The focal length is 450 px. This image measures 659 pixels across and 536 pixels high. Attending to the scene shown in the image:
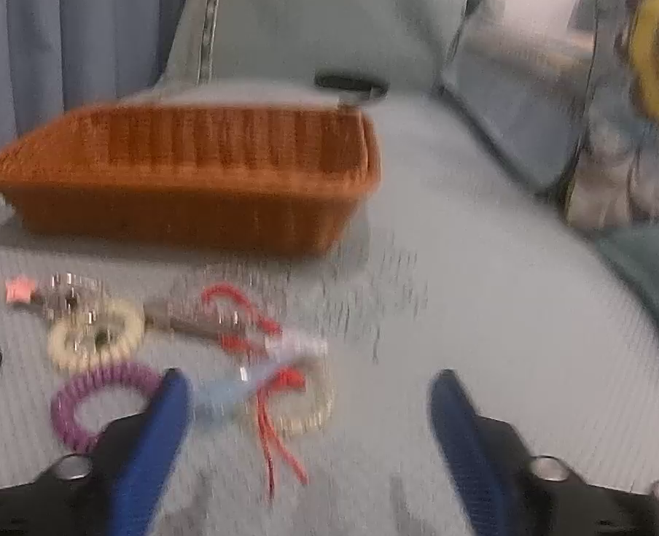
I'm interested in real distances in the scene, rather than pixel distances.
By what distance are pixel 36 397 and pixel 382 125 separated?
0.624m

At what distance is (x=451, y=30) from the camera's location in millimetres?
1052

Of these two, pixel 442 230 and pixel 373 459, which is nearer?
pixel 373 459

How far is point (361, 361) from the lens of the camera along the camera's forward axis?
0.720 feet

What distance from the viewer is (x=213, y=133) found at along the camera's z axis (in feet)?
1.303

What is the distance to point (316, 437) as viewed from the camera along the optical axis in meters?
0.177

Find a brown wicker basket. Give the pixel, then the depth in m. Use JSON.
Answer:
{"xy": [184, 174], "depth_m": 0.240}

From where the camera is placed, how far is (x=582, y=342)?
0.855 feet

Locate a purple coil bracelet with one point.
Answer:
(97, 402)

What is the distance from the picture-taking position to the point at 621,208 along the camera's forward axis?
378 millimetres

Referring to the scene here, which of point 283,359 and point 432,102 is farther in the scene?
point 432,102

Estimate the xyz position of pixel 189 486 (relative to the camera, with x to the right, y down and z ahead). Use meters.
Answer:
(-0.052, 0.083, 0.150)

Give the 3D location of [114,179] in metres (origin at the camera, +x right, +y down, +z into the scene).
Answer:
(-0.125, -0.052, 0.237)

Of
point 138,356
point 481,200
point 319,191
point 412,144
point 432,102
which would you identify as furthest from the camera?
point 432,102

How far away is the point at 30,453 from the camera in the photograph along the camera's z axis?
0.147 meters

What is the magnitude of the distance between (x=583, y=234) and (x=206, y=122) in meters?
0.399

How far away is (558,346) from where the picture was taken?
252 millimetres

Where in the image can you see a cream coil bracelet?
(97, 340)

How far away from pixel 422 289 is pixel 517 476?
21.1 centimetres

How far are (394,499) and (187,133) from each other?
0.362m
